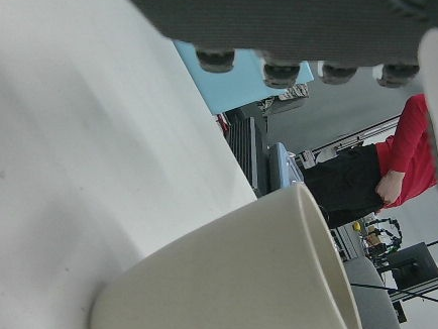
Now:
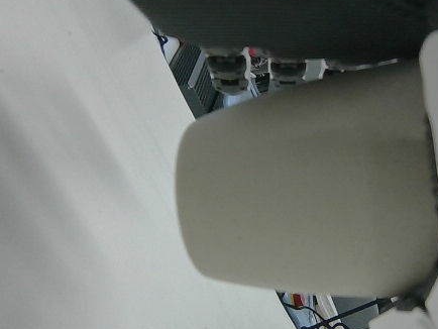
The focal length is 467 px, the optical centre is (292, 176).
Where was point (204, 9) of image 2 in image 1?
on the gripper
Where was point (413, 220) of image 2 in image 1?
out of view
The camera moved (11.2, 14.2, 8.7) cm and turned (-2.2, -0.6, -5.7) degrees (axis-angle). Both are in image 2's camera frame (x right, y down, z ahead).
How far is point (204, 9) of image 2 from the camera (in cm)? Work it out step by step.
In image 1: it moves with the camera, so can't triangulate
Estimated depth ≈ 8.7 cm
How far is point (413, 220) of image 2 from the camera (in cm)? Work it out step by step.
In image 1: out of view, so can't triangulate
Estimated depth ≈ 10.3 cm
